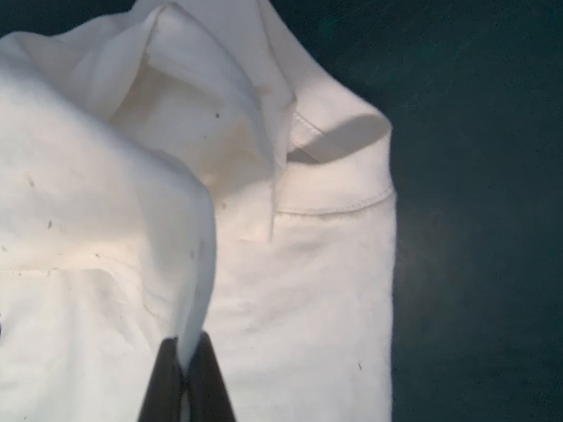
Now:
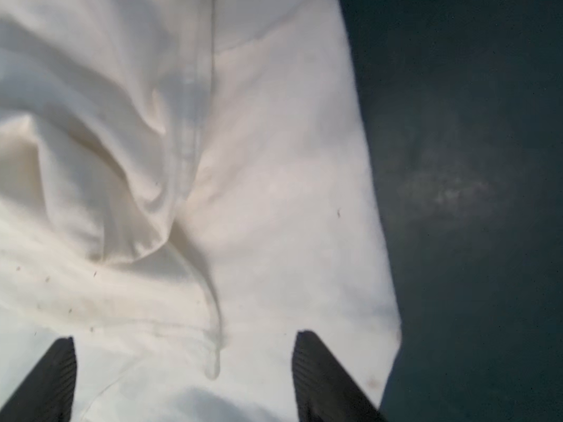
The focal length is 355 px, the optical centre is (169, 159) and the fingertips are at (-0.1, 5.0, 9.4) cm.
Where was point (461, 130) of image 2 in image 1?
[465, 310]
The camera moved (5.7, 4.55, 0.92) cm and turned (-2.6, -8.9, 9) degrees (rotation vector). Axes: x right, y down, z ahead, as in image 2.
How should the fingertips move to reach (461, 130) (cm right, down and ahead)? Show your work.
Match in image 1: (465, 310)
Lens distortion: small, but non-square pixels can throw off triangulation
Depth by eye: about 12.0 cm
Right of the camera = (x - centre x) * depth / focal length = (461 - 169) * 12.0 / 355 = 9.9 cm
Down from the camera = (y - centre y) * depth / focal length = (130 - 159) * 12.0 / 355 = -1.0 cm
Offset = (right, down, depth) - fingertips = (9.9, -1.0, 12.0) - (-0.1, 5.0, 9.4) = (10.0, -6.0, 2.6) cm
Between the fingers? no
